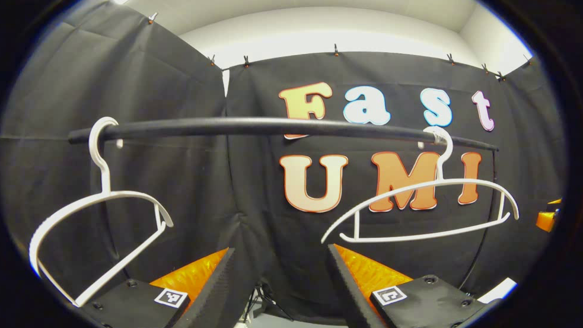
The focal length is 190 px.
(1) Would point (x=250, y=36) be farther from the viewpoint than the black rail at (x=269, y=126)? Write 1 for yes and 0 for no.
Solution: 1
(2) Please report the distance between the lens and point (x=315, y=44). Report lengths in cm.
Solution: 96.3 centimetres or so.
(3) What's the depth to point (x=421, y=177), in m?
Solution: Roughly 0.750 metres from the viewpoint.
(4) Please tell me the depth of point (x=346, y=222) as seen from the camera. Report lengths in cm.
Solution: Maybe 88.4 centimetres.
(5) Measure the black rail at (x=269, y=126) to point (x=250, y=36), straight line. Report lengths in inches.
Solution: Close to 56.8 inches.
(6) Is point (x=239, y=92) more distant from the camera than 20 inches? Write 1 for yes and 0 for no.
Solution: 1
